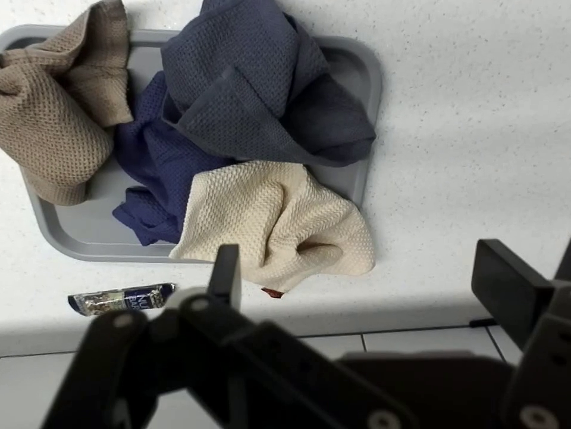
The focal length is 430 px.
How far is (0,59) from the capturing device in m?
0.42

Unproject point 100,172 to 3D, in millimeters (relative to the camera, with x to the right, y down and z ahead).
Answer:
(-228, -52, 530)

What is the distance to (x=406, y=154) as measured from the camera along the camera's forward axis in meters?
0.54

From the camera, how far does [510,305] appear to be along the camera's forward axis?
0.456 feet

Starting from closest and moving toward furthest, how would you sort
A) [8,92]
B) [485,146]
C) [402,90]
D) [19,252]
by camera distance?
[8,92] < [402,90] < [485,146] < [19,252]

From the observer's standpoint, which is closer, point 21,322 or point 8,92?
point 8,92

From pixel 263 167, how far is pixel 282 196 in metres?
0.05

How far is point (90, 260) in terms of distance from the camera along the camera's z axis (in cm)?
58.9

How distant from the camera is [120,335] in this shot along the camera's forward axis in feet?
0.33

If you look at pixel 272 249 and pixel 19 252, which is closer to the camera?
pixel 272 249

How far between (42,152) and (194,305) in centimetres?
39.0

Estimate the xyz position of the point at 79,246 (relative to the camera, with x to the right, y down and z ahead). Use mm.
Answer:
(-281, 43, 586)

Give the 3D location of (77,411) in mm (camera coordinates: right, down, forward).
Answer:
(-38, 36, 78)

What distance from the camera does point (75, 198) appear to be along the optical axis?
1.672ft

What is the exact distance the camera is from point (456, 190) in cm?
57.1

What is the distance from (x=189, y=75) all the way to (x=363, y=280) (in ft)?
1.31

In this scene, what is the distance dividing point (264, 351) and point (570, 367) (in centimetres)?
5.7

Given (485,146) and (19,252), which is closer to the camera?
(485,146)

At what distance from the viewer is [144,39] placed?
0.43 meters

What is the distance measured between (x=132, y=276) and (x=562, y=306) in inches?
23.76

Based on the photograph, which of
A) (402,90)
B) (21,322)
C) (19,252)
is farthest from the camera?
(21,322)

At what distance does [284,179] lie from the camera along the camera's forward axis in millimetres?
536

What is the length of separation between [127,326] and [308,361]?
46 mm
